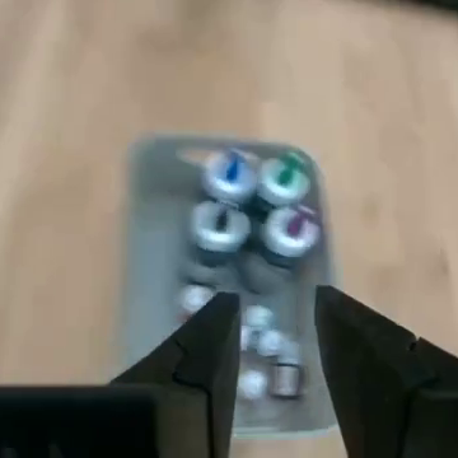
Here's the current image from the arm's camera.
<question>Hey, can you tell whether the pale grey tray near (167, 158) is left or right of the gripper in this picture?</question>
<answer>Left</answer>
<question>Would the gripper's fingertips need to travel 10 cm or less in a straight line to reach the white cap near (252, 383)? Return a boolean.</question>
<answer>False</answer>
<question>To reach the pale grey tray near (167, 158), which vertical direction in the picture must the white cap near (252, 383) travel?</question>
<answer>Up</answer>
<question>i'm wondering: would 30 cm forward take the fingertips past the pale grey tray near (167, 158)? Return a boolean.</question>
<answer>True</answer>
